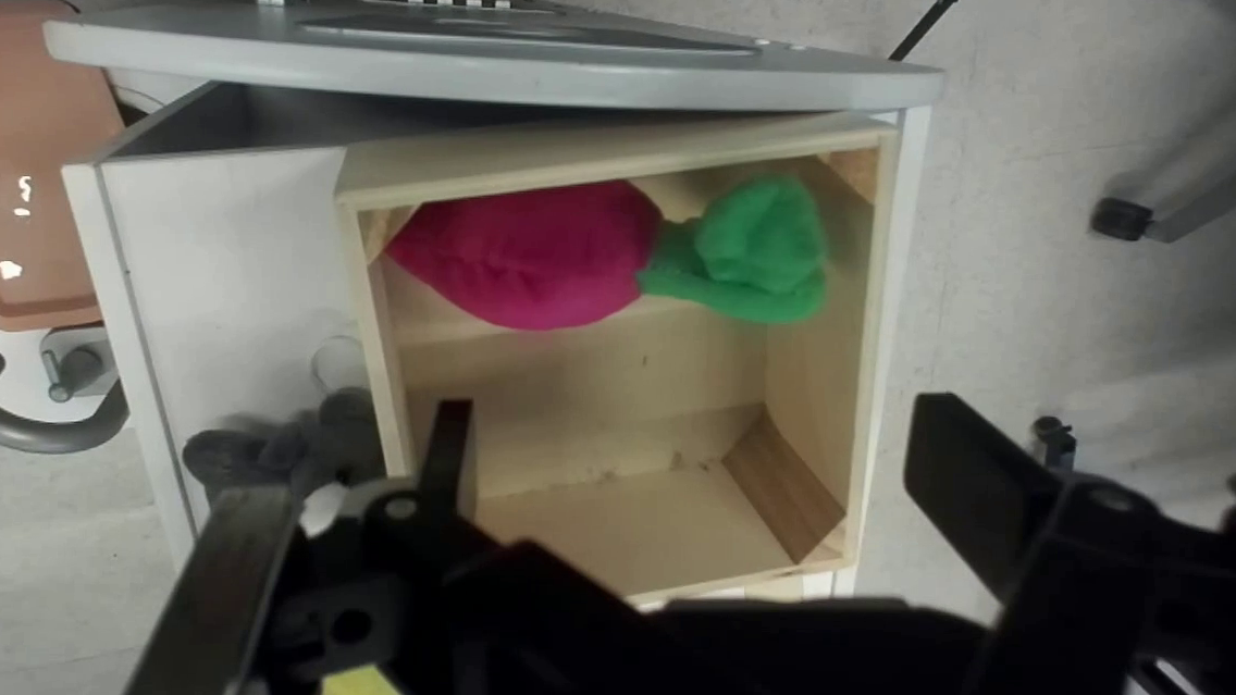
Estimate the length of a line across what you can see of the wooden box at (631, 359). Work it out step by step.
Real size ≈ 13.0 cm
Edges: (369, 372), (875, 347)
Size in the image = √((875 − 369)² + (372 − 347)²) = 507 px
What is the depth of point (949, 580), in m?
1.420
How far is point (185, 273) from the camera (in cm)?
23.8
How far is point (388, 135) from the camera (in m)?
0.239
